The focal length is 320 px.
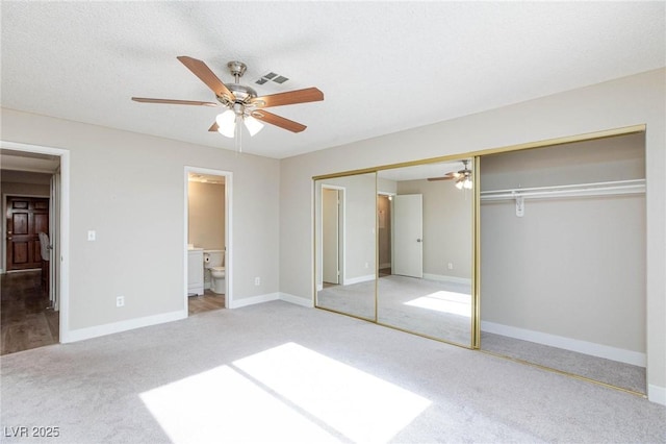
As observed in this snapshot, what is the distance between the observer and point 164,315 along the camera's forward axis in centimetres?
424

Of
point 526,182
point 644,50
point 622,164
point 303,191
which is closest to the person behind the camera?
point 644,50

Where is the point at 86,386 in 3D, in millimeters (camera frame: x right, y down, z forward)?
(-1983, 1320, 2551)

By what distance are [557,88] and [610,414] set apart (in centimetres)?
253

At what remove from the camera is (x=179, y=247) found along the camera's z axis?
440 cm

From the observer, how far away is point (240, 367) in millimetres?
2896

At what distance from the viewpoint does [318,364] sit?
117 inches

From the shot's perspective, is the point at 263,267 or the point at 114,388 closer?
the point at 114,388

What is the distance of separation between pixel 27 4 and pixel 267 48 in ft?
4.15

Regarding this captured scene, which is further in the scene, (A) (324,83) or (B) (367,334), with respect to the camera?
(B) (367,334)

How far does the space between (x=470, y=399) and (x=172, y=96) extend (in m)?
3.55

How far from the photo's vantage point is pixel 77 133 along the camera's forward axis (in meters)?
3.59

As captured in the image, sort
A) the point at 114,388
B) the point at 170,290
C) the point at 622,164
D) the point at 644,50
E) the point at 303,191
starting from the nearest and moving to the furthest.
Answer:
the point at 644,50, the point at 114,388, the point at 622,164, the point at 170,290, the point at 303,191

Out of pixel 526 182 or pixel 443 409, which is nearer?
pixel 443 409

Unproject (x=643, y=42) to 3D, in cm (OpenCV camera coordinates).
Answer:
(199, -115, 203)

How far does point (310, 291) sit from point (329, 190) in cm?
165

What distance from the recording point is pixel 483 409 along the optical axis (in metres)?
2.25

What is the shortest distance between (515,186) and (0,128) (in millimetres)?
5450

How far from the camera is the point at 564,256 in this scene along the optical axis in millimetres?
3330

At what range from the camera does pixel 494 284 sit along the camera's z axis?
381cm

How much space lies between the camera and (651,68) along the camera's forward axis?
92.6 inches

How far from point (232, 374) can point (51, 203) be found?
4.64 meters

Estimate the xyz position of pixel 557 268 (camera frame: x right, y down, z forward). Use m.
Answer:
(2.39, 0.49, 3.38)
